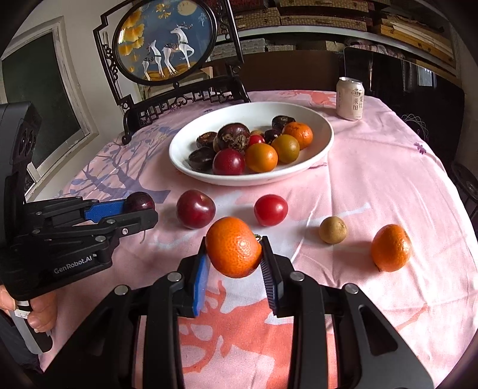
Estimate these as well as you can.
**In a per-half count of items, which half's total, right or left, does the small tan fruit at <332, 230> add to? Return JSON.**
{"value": "right"}

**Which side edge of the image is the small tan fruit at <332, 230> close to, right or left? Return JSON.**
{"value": "right"}

